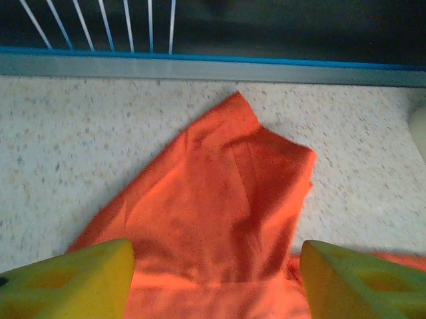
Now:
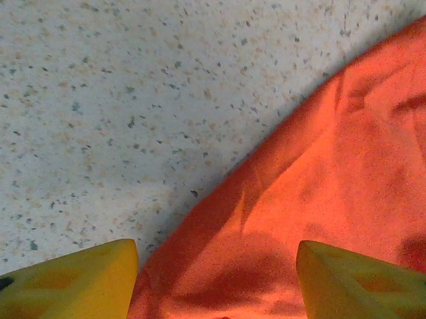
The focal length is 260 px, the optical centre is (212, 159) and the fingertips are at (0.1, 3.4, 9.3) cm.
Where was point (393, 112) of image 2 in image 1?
[220, 149]
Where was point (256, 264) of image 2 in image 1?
[138, 245]
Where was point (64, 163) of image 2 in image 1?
[11, 195]
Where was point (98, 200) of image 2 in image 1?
[34, 217]
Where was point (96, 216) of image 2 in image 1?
[32, 228]
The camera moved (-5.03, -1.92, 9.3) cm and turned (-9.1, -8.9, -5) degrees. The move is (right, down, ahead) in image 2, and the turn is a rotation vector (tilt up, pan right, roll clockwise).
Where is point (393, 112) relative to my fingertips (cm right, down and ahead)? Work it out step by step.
Match in image 1: (220, 149)
Lens distortion: small
Without the rotation = (220, 149) rotated by (9.1, 8.9, 5) degrees = (264, 109)
Disparity in x = 264 − 393 = -129 px
Pixels from centre = 264 − 212 = 52 px
Depth = (focal length × move right − pixels from centre × move ahead) ÷ disparity = (260 × (-5.03) − 52 × 9.3) ÷ (-129) = (-1307.8 − 483.6) ÷ (-129) = -1791.4 ÷ (-129) = 13.9 cm
Right of the camera = (x − centre x) × depth ÷ focal length = (393 − 212) × 13.9 ÷ 260 = 9.7 cm
Down from the camera = (y − centre y) × depth ÷ focal length = (112 − 159) × 13.9 ÷ 260 = -2.5 cm
From the fingertips = (right, down, depth) − fingertips = (9.7, -2.5, 13.9) − (0.1, 3.4, 9.3) = (9.6, -5.9, 4.6) cm
Would the fingertips close on that exact spot? no
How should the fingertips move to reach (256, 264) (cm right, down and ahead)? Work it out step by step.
Match in image 1: (138, 245)
Lens distortion: small
Without the rotation = (138, 245) rotated by (9.1, 8.9, 5) degrees = (177, 195)
Disparity in x = 177 − 256 = -79 px
Pixels from centre = 177 − 212 = -35 px
Depth = (focal length × move right − pixels from centre × move ahead) ÷ disparity = (260 × (-5.03) − (-35) × 9.3) ÷ (-79) = (-1307.8 − (-325.5)) ÷ (-79) = -982.3 ÷ (-79) = 12.4 cm
Right of the camera = (x − centre x) × depth ÷ focal length = (256 − 212) × 12.4 ÷ 260 = 2.1 cm
Down from the camera = (y − centre y) × depth ÷ focal length = (264 − 159) × 12.4 ÷ 260 = 5.0 cm
From the fingertips = (right, down, depth) − fingertips = (2.1, 5.0, 12.4) − (0.1, 3.4, 9.3) = (2.0, 1.6, 3.1) cm
Would the fingertips close on that exact spot? no
